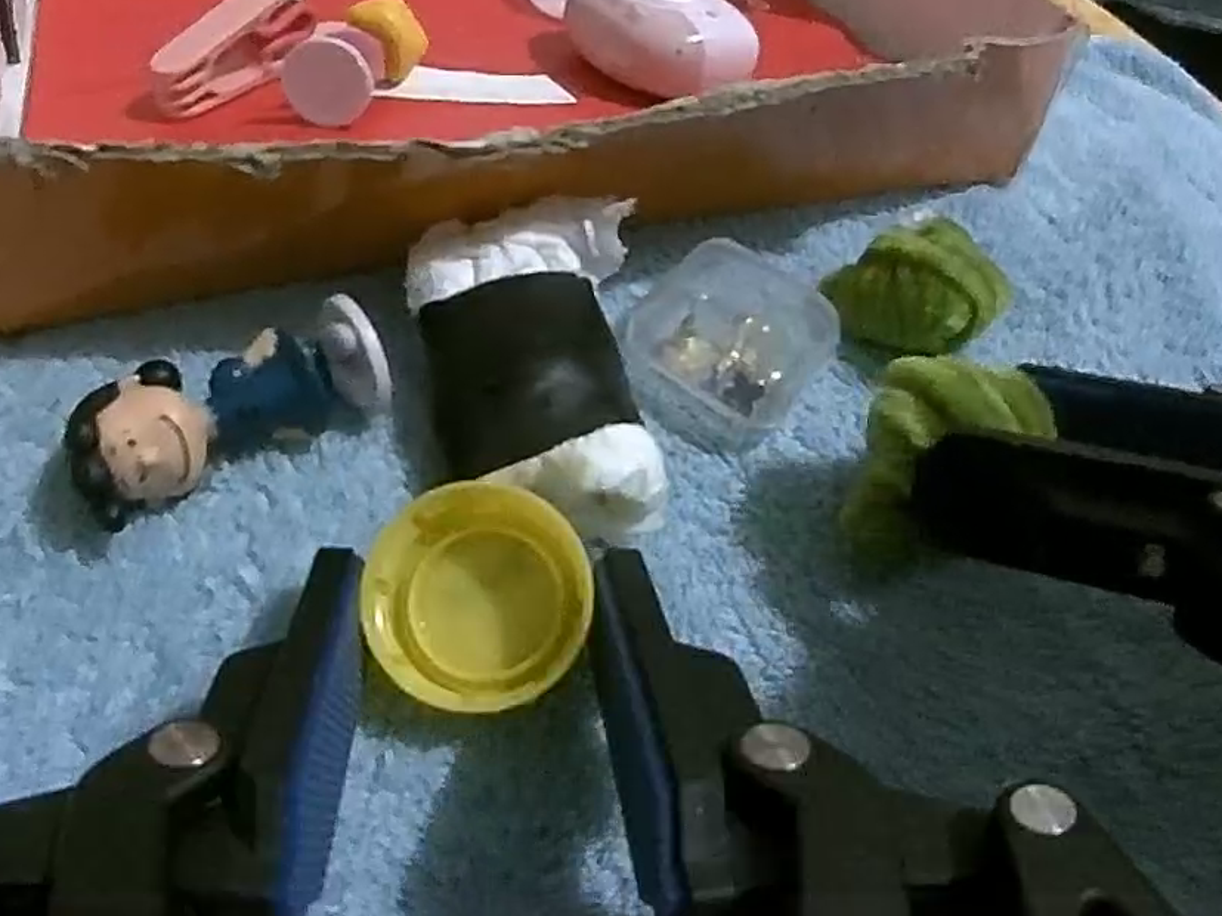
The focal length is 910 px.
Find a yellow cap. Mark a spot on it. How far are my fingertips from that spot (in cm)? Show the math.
Where the fingertips would meet: at (476, 583), depth ≈ 13.1 cm
Yellow cap: at (479, 578), depth ≈ 11.5 cm
Ahead = object depth - fingertip depth = 11.5 - 13.1 = -1.6 cm
Right of the fingertips ≈ 0.0 cm
Down from the fingertips ≈ -0.5 cm
Total distance = √(ahead² + right² + down²) = √((-1.6)² + 0.0² + (-0.5)²) = 1.7 cm
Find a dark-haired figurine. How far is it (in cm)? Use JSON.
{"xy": [144, 445], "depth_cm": 12.5}
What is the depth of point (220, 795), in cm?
7.5
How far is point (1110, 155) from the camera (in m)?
0.26
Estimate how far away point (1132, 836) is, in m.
0.10
